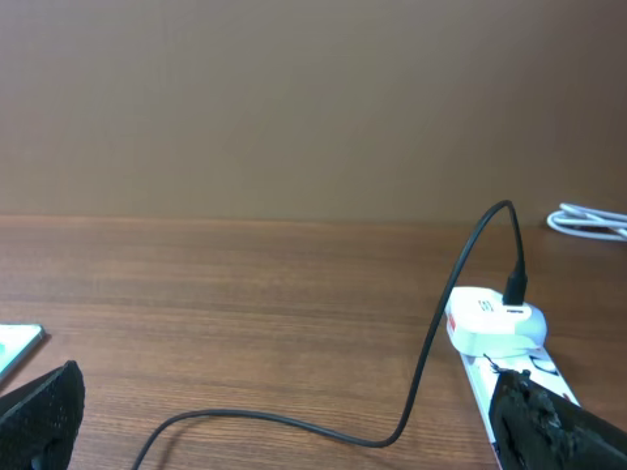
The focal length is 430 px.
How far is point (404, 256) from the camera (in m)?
0.541
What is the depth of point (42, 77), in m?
0.591
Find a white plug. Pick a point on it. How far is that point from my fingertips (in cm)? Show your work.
Where the fingertips would meet: at (287, 389), depth ≈ 9.5 cm
White plug: at (499, 330), depth ≈ 32.4 cm
Ahead = object depth − fingertip depth = 32.4 − 9.5 = 22.9 cm
Right of the fingertips ≈ 16.2 cm
Down from the fingertips ≈ 4.0 cm
Straight-line distance = √(ahead² + right² + down²) = √(22.9² + 16.2² + 4.0²) = 28.3 cm
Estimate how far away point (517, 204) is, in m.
0.618
